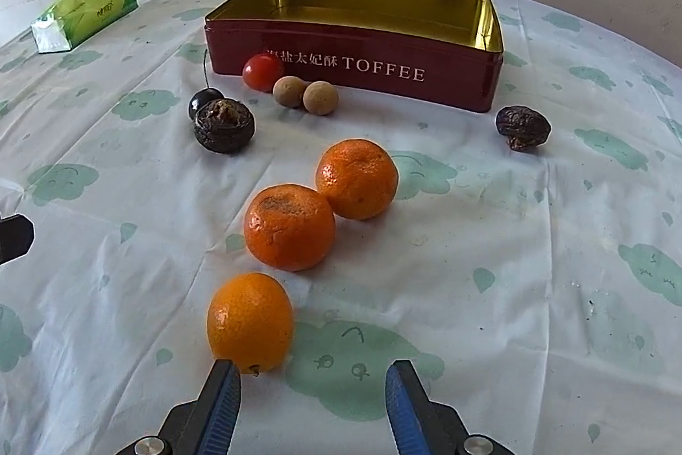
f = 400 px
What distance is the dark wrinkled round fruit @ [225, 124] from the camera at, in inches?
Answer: 9.0in
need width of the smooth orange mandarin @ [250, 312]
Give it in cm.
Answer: 3.3cm
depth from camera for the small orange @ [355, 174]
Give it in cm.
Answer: 18.4cm
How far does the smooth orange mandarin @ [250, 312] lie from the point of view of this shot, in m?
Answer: 0.145m
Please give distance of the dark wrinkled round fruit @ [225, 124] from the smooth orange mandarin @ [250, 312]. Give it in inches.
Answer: 5.3in
